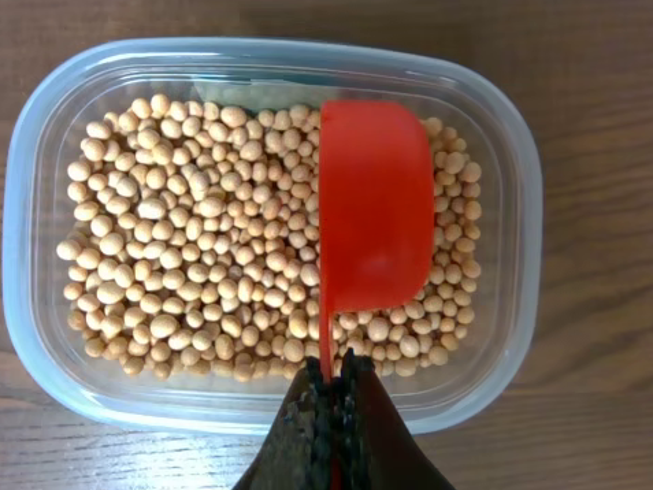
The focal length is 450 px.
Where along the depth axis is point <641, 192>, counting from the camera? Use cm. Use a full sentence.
The camera sees point <641, 192> at a depth of 21.8 centimeters.
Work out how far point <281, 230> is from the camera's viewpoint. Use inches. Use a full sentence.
The camera is separated from point <281, 230> by 6.0 inches.
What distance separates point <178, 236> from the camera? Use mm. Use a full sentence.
The distance between the lens and point <178, 236> is 147 millimeters.
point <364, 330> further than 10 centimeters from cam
yes
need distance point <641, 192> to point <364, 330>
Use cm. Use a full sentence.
The real-world distance between point <641, 192> and point <364, 330> is approximately 16.4 centimeters.
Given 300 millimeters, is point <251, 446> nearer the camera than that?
yes
